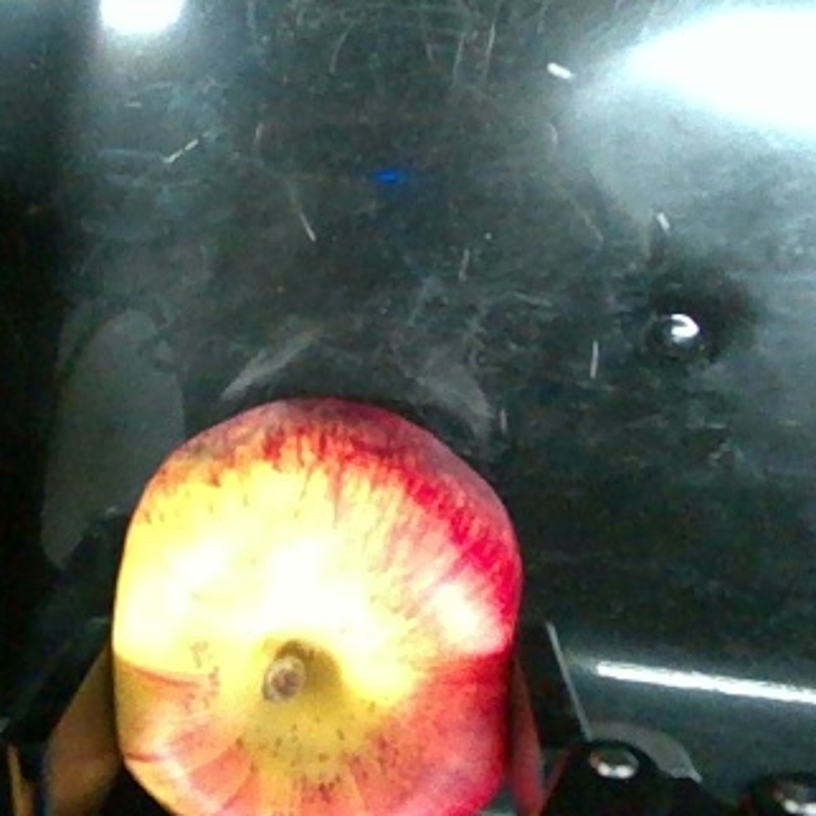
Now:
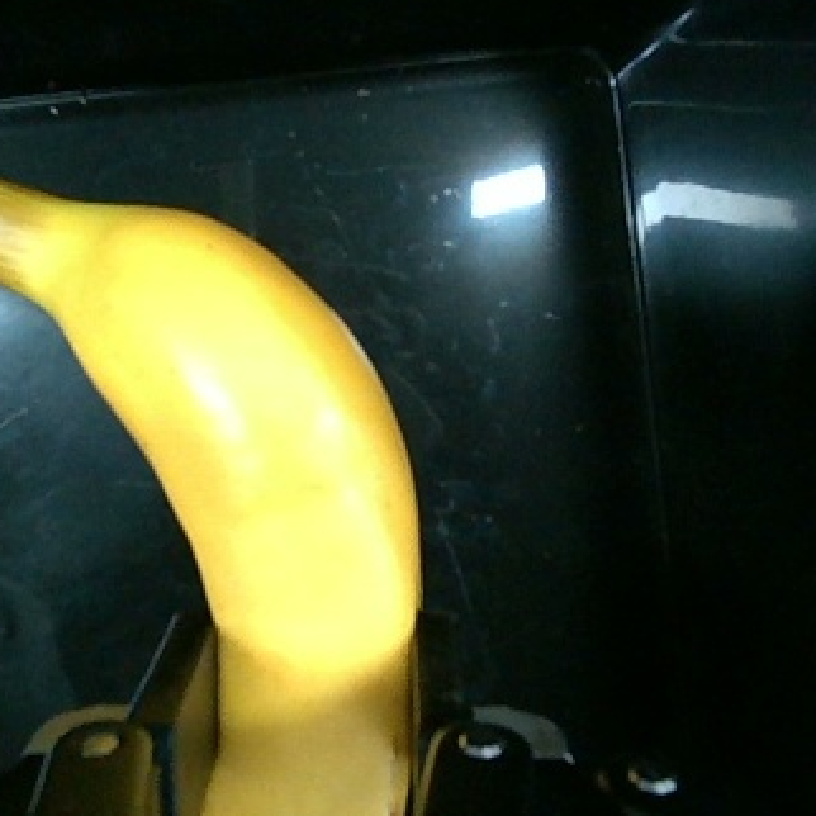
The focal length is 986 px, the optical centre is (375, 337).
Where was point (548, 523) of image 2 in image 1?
out of view
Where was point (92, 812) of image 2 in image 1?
on the gripper
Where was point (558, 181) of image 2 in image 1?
out of view
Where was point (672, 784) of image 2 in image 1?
on the gripper
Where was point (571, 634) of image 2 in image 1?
out of view
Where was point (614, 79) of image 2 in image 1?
out of view
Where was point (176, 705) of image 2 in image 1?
on the gripper
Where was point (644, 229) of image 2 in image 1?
out of view
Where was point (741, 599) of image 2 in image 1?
out of view
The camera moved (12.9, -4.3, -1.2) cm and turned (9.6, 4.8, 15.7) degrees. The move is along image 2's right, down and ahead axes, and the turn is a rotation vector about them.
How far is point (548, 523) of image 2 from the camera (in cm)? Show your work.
In image 1: out of view, so can't triangulate
Depth by eye ≈ 21.0 cm
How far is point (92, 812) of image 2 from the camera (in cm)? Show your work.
In image 1: it moves with the camera, so can't triangulate
Depth by eye ≈ 10.4 cm
